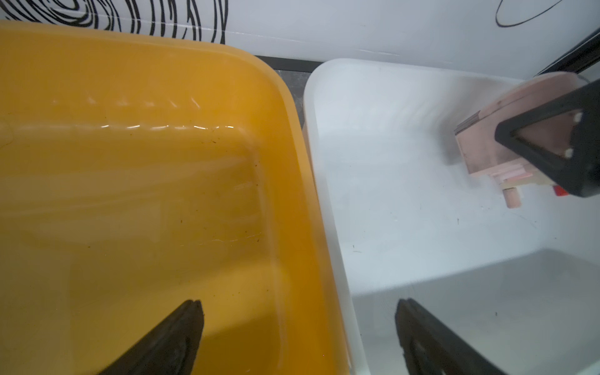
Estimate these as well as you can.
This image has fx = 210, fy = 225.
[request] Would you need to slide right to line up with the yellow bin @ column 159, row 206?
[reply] No.
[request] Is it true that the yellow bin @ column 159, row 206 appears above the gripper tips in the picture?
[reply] Yes.
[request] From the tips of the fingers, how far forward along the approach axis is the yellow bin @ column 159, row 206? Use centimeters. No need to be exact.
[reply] Around 8 centimeters.
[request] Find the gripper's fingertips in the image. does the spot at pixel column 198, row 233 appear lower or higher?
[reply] Higher.
